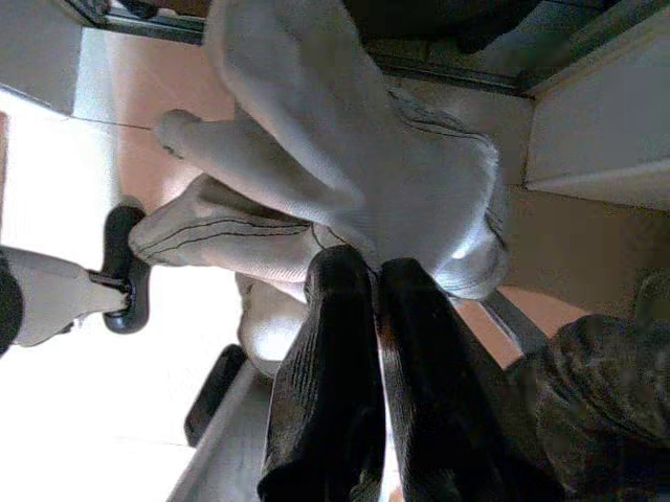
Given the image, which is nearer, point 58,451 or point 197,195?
point 197,195

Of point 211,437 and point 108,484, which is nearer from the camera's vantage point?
point 211,437

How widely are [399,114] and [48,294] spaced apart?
1.357 feet

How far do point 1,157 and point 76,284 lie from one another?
316 mm

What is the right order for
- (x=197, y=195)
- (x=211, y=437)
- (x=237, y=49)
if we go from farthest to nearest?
(x=211, y=437) → (x=197, y=195) → (x=237, y=49)

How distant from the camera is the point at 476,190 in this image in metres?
0.142

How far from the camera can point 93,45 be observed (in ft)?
1.993

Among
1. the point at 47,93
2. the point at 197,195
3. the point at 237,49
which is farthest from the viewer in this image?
the point at 47,93

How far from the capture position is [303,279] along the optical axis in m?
0.115

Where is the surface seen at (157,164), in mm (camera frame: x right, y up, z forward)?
(-264, 122, 628)

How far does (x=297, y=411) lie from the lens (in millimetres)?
60

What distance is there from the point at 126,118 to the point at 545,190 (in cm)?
63.9

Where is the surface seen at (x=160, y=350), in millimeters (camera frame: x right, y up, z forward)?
(-273, -164, 661)

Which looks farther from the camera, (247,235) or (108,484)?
(108,484)

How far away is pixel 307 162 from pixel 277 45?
0.034 meters

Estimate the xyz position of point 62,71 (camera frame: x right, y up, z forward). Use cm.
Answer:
(-37.3, 23.9, 57.6)

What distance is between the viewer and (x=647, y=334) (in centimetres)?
21.1

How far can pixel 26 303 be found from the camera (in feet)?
1.247

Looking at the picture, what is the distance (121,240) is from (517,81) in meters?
0.631

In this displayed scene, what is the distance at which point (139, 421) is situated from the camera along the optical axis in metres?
0.673

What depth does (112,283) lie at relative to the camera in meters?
0.563

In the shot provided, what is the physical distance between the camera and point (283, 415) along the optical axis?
62 mm

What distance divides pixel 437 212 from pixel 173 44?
24.07 inches
